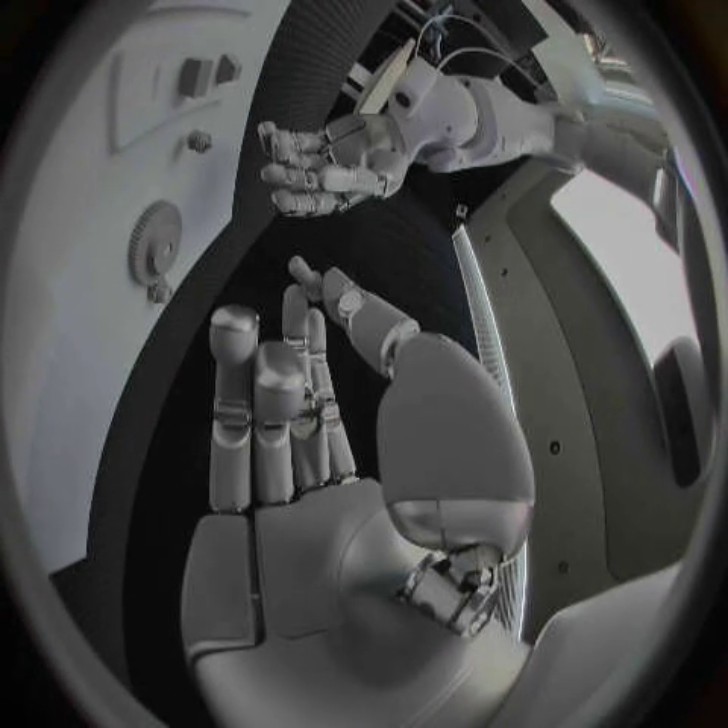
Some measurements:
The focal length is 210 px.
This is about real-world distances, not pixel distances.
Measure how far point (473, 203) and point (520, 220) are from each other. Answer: They're about 724 mm apart.
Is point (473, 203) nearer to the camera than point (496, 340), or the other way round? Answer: It's point (496, 340).
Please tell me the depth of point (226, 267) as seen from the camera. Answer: Estimated at 330 mm.
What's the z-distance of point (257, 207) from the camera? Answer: 337 mm.
